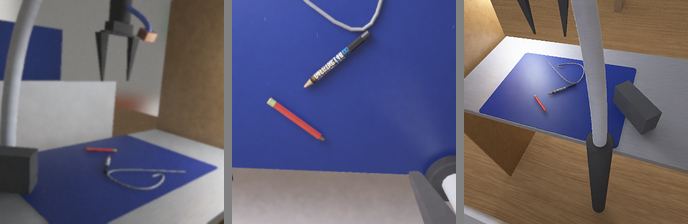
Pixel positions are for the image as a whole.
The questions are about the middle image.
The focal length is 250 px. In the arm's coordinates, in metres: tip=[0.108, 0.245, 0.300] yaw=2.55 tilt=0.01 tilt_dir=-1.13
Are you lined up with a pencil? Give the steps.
Pencil: at (338, 58)
Where the gripper would land: (330, 61)
Error right in the picture ≈ 0.011 m
Error up in the picture ≈ 0.004 m
Picture right, in the arm's axes = (cos(yaw), sin(yaw)) = (cos(2.55), sin(2.55)) = (-0.830, 0.558)
Picture up, in the arm's axes = (-sin(yaw), cos(yaw)) = (-0.558, -0.830)
Move = error right × picture right + error up × picture up = 0.011 × (-0.830, 0.558) + 0.004 × (-0.558, -0.830) = (-0.011, 0.003) m
Target = tip + move = (0.108, 0.245) + (-0.011, 0.003) = (0.097, 0.248) m
Length of the move = √((-0.011)² + 0.003²) = 0.011 m
Lined up (within 0.02 m)? 0.011 < 0.02, so yes
